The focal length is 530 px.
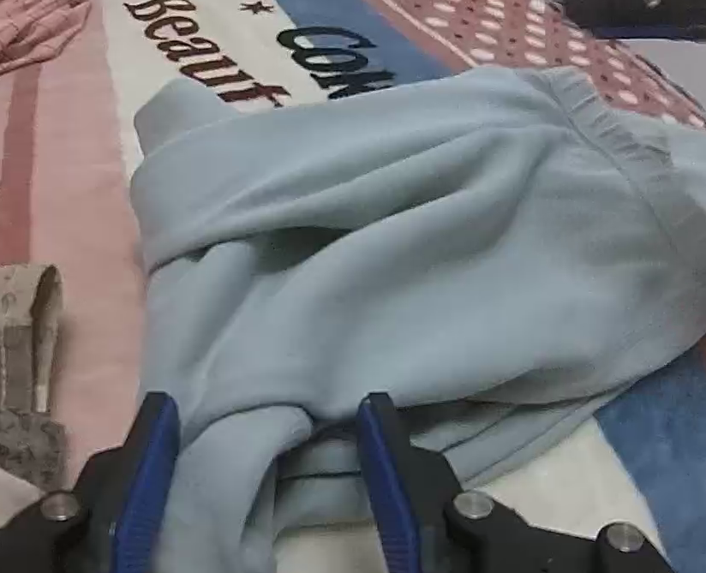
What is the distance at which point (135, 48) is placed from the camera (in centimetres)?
28.9

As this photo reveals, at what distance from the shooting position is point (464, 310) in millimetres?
158

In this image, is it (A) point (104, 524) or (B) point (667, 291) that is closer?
(A) point (104, 524)

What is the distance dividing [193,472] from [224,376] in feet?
0.08

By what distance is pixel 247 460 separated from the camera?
0.353 feet

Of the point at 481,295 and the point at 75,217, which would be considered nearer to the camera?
the point at 481,295

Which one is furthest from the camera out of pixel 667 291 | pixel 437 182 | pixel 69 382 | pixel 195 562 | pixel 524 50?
pixel 524 50

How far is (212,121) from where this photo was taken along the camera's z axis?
17.1 cm

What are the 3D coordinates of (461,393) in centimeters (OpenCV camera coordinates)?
(3.2, 3.1, 14.8)

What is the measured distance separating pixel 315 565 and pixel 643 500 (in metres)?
0.12

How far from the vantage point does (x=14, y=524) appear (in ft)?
0.21

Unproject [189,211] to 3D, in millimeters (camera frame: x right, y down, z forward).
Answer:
(-49, -23, 151)

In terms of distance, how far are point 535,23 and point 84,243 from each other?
458mm

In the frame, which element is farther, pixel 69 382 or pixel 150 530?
pixel 69 382

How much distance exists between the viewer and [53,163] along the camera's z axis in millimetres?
207

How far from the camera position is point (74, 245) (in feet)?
0.59

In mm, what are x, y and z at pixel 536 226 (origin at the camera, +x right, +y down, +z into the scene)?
(69, -21, 186)

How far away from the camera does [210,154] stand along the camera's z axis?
0.16 m

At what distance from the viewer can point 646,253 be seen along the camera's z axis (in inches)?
7.91

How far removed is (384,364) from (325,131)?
83 millimetres

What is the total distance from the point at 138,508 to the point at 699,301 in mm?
233

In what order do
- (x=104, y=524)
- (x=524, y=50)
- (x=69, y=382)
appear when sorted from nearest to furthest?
(x=104, y=524) → (x=69, y=382) → (x=524, y=50)

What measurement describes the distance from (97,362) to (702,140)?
1.454 ft
